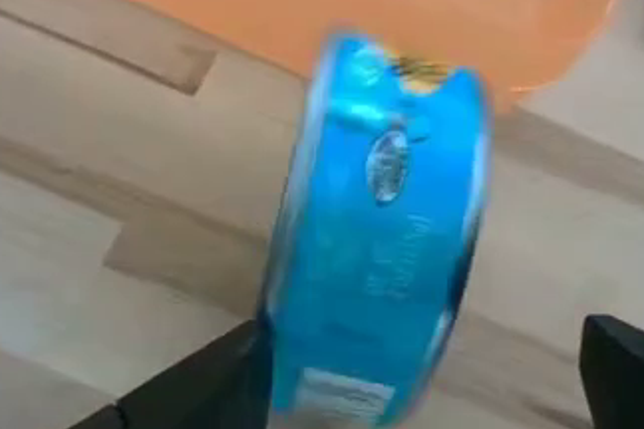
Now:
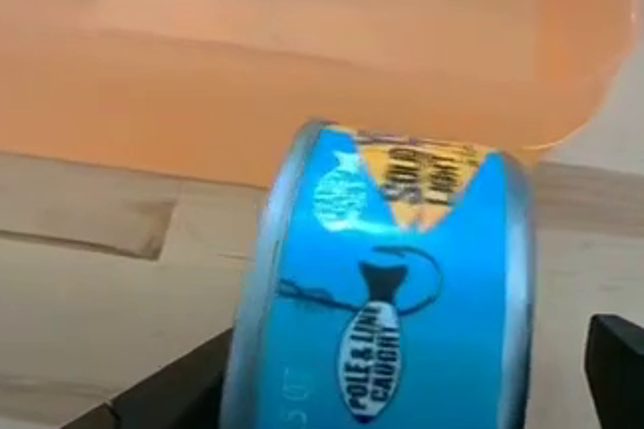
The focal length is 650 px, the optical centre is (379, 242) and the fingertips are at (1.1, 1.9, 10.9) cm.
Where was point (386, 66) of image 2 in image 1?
out of view
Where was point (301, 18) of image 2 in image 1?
out of view
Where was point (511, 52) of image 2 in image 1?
[514, 9]
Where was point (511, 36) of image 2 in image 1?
out of view
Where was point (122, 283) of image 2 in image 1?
[162, 106]
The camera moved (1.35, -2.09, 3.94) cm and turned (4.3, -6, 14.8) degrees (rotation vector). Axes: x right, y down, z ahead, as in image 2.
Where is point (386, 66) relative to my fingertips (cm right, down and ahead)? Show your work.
Same point in image 1: out of view, so can't triangulate
Depth ≈ 18.7 cm
Right of the camera = (x - centre x) · depth / focal length = (386 - 379) · 18.7 / 650 = 0.2 cm
Down from the camera = (y - centre y) · depth / focal length = (66 - 242) · 18.7 / 650 = -5.1 cm
From the fingertips = (right, down, depth) - fingertips = (0.2, -5.1, 18.7) - (1.1, 1.9, 10.9) = (-0.9, -7.0, 7.8) cm
Would closing now pinch that exact spot? no
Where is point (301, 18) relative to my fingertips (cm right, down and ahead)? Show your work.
Same point in image 1: out of view, so can't triangulate
Depth ≈ 19.4 cm
Right of the camera = (x - centre x) · depth / focal length = (301 - 379) · 19.4 / 650 = -2.3 cm
Down from the camera = (y - centre y) · depth / focal length = (18 - 242) · 19.4 / 650 = -6.7 cm
From the fingertips = (right, down, depth) - fingertips = (-2.3, -6.7, 19.4) - (1.1, 1.9, 10.9) = (-3.4, -8.6, 8.5) cm
Would closing now pinch that exact spot? no
